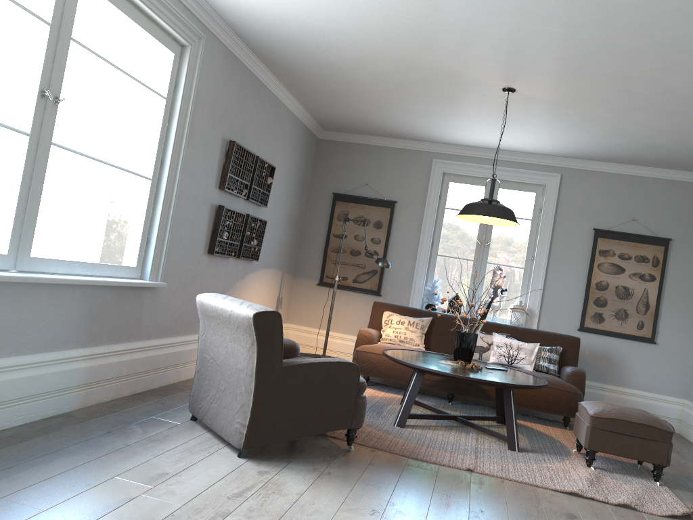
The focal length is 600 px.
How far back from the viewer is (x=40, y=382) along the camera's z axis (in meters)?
3.18

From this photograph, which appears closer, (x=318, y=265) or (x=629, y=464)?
(x=629, y=464)

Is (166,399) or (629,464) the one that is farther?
(629,464)

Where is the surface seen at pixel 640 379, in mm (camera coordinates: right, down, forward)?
(3139, 1317, 6406)

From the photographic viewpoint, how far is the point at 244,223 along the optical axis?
5.48 metres

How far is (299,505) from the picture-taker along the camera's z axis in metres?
2.65

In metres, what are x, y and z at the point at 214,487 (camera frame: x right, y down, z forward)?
(-0.59, 1.04, 2.70)

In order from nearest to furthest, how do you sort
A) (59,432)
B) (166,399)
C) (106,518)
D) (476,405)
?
(106,518), (59,432), (166,399), (476,405)

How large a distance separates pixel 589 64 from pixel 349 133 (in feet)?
11.5

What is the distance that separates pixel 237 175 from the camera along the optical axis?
512cm

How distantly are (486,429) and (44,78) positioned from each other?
3667 millimetres

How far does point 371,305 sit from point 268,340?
13.1ft

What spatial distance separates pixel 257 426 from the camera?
315 cm

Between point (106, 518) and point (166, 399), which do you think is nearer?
point (106, 518)

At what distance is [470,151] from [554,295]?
1.88 metres

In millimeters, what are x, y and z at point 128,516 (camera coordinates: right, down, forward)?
(-821, 984, 2265)

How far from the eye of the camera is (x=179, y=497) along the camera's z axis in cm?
252

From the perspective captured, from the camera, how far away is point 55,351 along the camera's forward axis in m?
3.32

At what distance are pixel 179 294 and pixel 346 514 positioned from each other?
8.11ft

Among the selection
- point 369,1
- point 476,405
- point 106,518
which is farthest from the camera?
point 476,405

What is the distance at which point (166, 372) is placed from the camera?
449 cm

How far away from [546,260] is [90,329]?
486 centimetres

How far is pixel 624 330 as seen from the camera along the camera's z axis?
6444 mm
